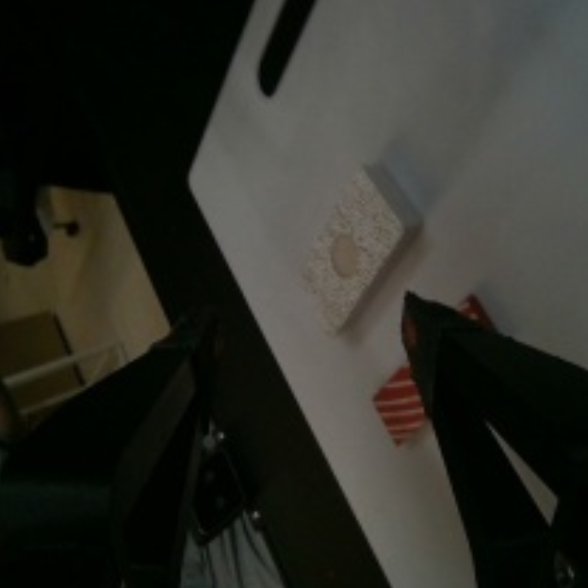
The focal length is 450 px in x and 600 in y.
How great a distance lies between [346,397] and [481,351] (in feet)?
0.669

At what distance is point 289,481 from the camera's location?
35.8cm

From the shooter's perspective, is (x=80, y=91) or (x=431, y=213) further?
(x=80, y=91)

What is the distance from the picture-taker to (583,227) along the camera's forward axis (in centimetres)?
19.0

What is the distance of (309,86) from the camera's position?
28.8 cm

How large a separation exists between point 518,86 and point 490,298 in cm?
7.6

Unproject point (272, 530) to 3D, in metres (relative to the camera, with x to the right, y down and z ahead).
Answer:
(-0.018, 0.151, 0.384)

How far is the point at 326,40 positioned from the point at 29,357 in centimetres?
283.1

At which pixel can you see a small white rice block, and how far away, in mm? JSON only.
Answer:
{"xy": [354, 244], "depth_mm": 252}

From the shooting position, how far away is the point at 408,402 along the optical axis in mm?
259

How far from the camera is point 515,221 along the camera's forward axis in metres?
0.209

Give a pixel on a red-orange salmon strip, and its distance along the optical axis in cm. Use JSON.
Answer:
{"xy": [405, 408], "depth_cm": 26.1}

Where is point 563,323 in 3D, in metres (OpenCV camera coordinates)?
(0.121, 0.010, 0.200)

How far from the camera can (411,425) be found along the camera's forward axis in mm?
259

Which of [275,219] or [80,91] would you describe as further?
[80,91]

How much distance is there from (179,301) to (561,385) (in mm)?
394

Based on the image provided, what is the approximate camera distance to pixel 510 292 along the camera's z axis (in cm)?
21.5

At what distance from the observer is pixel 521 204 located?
0.677 ft

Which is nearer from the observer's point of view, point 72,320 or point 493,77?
point 493,77
